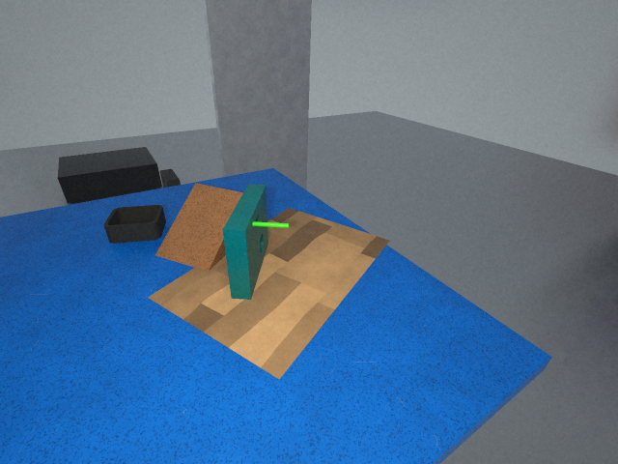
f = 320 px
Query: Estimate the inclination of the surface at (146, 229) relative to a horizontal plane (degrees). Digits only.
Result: 88
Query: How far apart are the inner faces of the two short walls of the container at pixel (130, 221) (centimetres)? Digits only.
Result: 8.0
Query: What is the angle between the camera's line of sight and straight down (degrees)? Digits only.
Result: 59
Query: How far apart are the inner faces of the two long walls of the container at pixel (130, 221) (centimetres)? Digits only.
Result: 6.8
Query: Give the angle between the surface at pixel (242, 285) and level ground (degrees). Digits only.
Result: 90
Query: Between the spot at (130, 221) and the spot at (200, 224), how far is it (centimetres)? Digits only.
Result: 18.4
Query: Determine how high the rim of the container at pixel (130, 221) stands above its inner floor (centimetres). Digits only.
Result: 2.9
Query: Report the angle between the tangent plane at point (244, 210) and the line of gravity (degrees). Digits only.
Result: 90
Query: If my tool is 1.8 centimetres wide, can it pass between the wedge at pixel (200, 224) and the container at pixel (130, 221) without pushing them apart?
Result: yes
